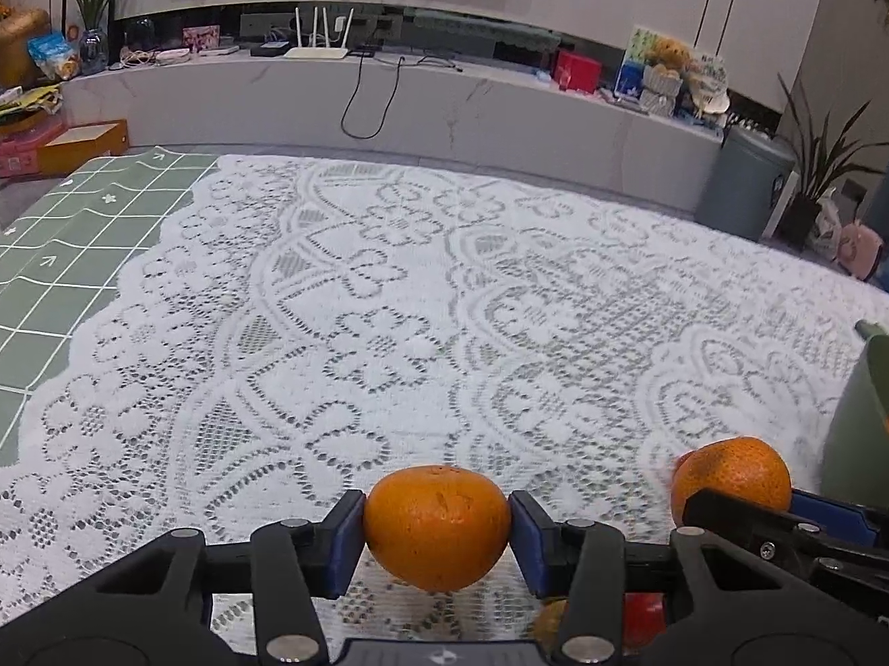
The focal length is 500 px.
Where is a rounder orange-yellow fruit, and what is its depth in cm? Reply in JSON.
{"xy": [437, 524], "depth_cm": 12.7}
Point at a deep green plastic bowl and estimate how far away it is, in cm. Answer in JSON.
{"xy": [852, 475], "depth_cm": 19.0}
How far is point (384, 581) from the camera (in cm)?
18.1
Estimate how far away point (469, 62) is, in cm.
148.7
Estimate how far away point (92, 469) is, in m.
0.187
